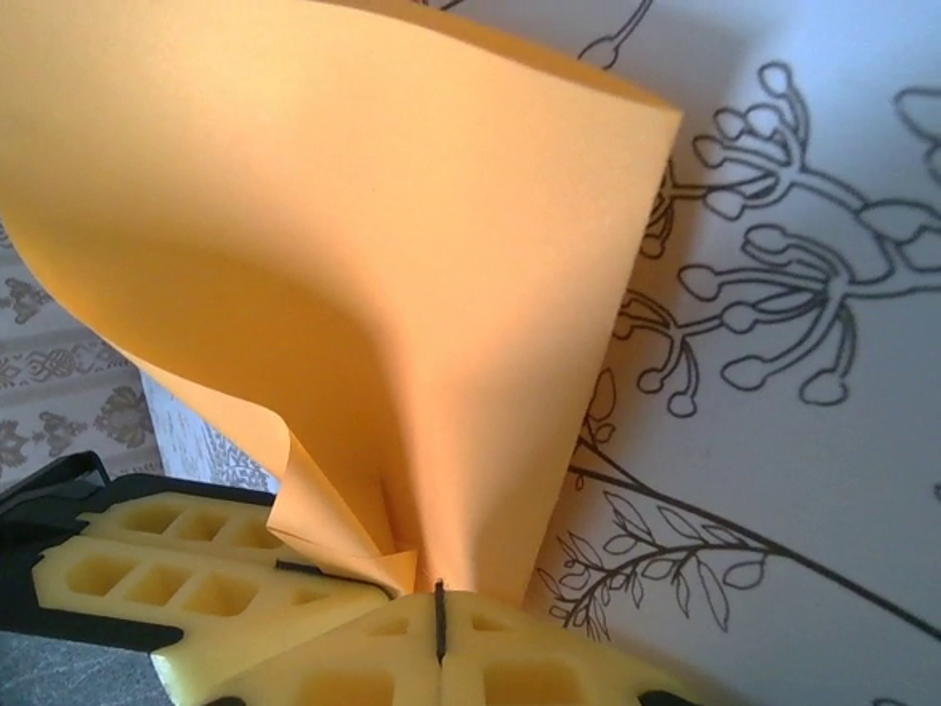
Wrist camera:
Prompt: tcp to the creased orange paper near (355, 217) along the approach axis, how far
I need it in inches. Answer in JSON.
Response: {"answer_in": 0.4}

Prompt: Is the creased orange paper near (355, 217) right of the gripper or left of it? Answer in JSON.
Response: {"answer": "left"}

